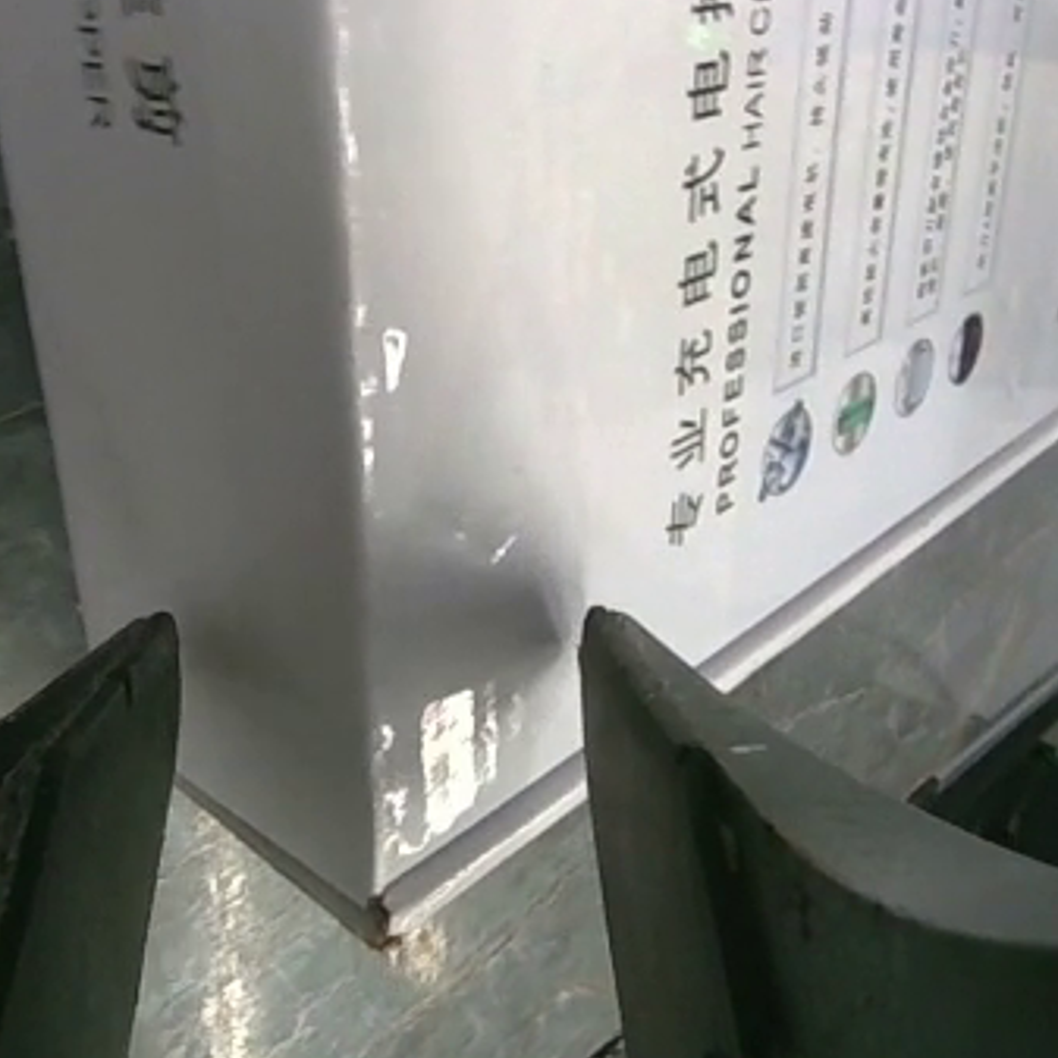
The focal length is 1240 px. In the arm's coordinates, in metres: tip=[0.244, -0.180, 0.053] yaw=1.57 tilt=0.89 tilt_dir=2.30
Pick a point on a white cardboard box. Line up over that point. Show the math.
White cardboard box: at (566, 145)
Spot straight below the gripper: (377, 636)
Offset right in the image ≈ 0.012 m
Offset up in the image ≈ 0.057 m
Image right, in the arm's axes = (cos(yaw), sin(yaw)) = (cos(1.57), sin(1.57)) = (0.001, 1.000)
Image up, in the arm's axes = (-sin(yaw), cos(yaw)) = (-1.000, 0.001)
Move = offset right × image right + offset up × image up = 0.012 × (0.001, 1.000) + 0.057 × (-1.000, 0.001) = (-0.057, 0.012) m
New position = tip + move = (0.244, -0.180) + (-0.057, 0.012) = (0.187, -0.168) m
Length of the move = √((-0.057)² + 0.012²) = 0.058 m
Lined up already (within 0.02 m)? 0.058 ≥ 0.02, so no
